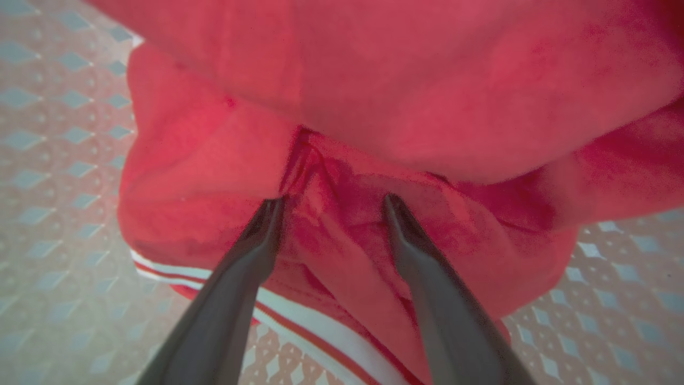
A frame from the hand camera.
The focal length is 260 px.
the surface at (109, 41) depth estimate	10 cm
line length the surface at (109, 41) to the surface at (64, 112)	3 cm
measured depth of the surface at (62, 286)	10 cm
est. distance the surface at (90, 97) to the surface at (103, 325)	10 cm
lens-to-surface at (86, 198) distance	11 cm
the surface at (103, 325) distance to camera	10 cm
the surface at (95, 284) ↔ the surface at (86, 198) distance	4 cm
